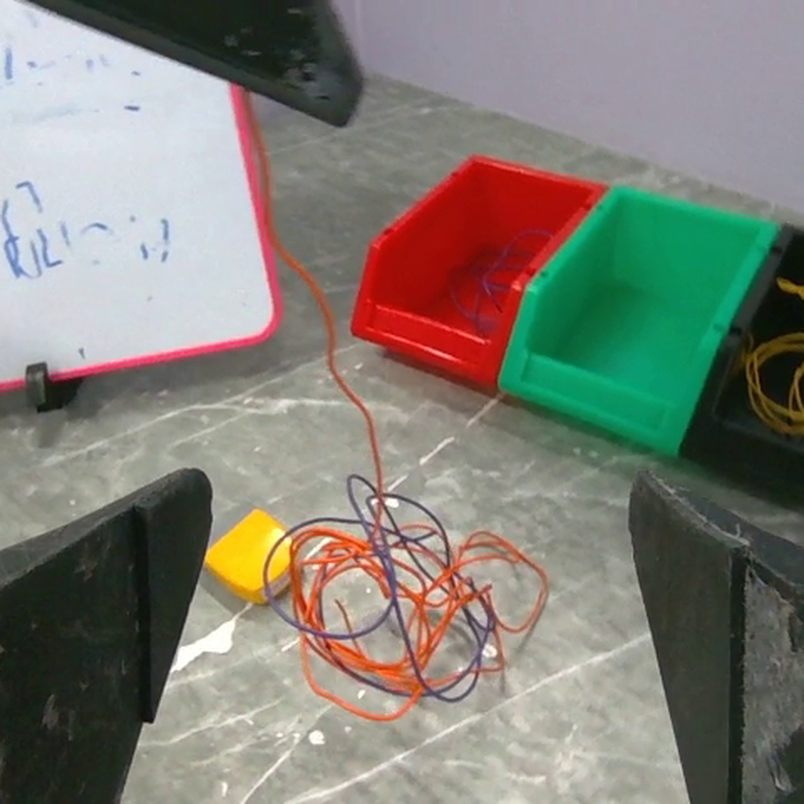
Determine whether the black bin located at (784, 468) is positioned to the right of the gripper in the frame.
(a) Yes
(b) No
(a) Yes

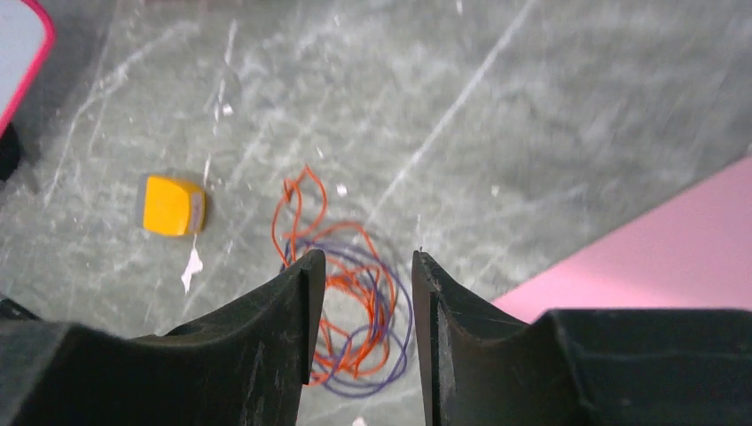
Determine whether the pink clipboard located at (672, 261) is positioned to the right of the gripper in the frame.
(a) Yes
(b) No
(a) Yes

